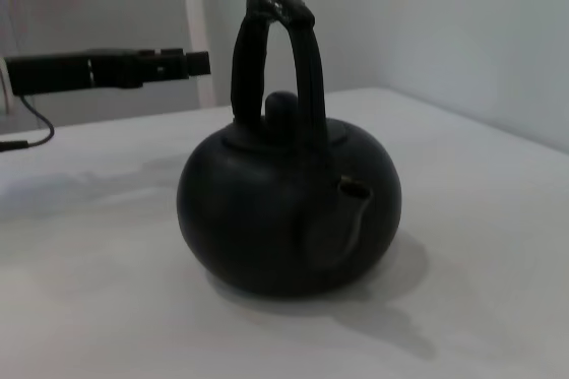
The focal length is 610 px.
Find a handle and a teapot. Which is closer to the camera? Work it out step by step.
Handle: at (242, 91), depth ≈ 38.6 cm
Teapot: at (290, 198), depth ≈ 31.7 cm
Compare the depths: 31.7 < 38.6
Answer: teapot
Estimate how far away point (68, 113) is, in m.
1.285
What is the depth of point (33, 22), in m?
1.287
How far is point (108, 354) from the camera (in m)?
0.321
